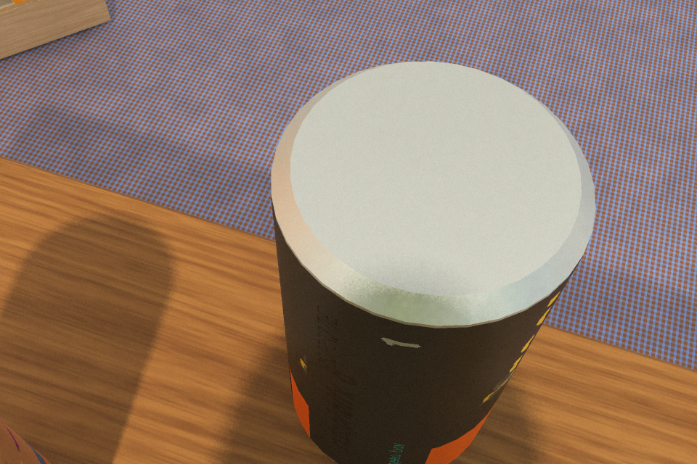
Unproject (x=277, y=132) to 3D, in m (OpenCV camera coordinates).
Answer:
(-0.136, -0.191, 1.411)

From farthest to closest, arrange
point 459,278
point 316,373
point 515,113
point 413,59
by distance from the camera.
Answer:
point 413,59 > point 316,373 > point 515,113 > point 459,278

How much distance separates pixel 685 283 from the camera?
1.26 metres

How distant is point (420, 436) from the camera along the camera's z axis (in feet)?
0.62

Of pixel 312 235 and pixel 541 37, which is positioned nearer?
pixel 312 235

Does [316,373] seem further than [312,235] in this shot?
Yes

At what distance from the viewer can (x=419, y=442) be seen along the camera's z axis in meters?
0.20

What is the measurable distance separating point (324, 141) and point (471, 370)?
0.186 feet

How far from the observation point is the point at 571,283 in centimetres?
125.4

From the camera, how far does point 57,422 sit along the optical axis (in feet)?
0.79

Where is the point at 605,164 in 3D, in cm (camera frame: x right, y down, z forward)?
(48.7, -12.7, 139.2)

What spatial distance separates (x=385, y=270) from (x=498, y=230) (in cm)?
2.4

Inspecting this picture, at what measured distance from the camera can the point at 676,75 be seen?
4.994ft

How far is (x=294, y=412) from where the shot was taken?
0.24m

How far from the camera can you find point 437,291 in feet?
0.43

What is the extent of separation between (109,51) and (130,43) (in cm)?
4.5

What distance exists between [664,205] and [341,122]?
1.33 metres
